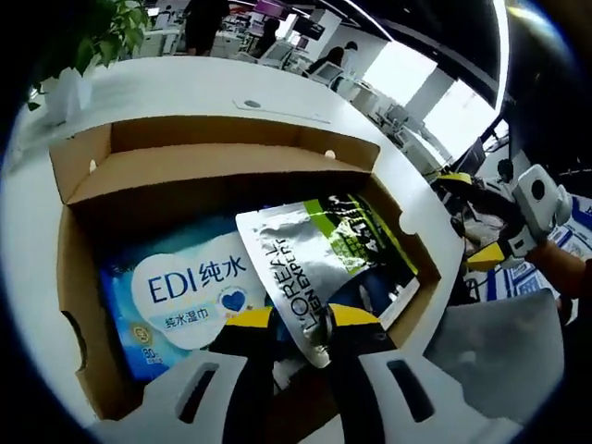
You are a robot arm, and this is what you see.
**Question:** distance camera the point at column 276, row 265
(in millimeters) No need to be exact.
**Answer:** 127 millimeters

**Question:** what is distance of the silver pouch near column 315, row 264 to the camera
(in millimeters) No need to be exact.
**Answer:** 140 millimeters

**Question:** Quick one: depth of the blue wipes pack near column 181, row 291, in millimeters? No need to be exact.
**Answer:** 109 millimeters

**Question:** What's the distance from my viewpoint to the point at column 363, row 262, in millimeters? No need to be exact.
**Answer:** 163 millimeters

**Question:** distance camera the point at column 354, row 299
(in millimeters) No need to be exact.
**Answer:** 136 millimeters

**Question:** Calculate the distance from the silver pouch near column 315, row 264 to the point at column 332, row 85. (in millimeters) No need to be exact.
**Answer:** 3721 millimeters

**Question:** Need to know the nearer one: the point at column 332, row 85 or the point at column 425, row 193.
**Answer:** the point at column 425, row 193

